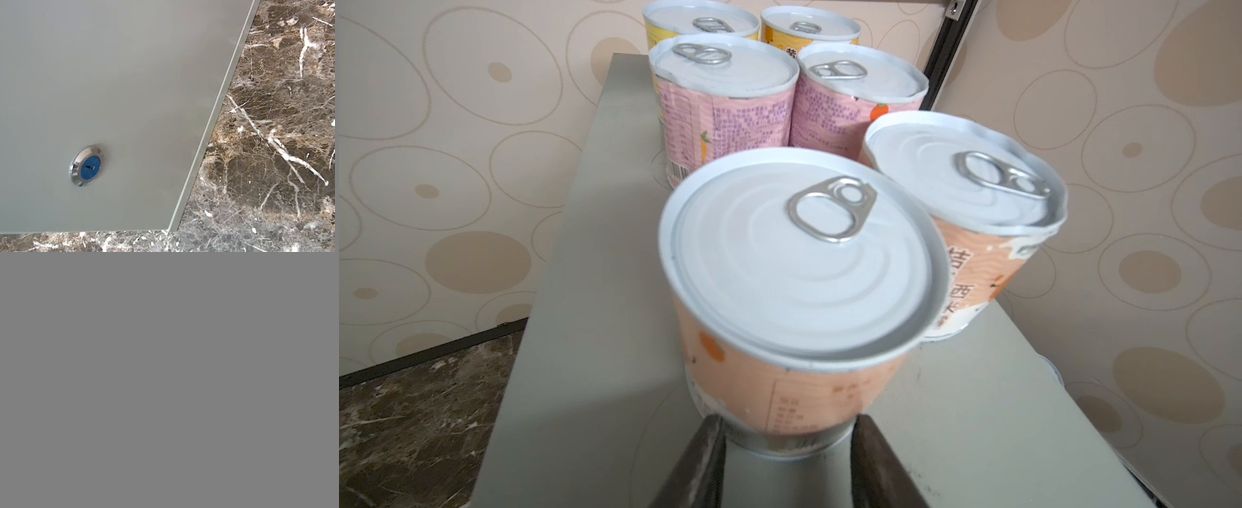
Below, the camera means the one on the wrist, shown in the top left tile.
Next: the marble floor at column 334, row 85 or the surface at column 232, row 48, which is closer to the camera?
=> the marble floor at column 334, row 85
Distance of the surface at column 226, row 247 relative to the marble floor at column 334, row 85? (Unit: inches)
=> Just about 8.7 inches.
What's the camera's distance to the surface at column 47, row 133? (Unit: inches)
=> 6.6 inches.
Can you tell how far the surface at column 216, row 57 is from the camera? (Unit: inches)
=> The camera is 12.3 inches from the surface at column 216, row 57.
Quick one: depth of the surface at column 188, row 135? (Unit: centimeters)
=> Close to 30.6 centimeters.
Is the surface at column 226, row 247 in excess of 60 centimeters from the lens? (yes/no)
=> no
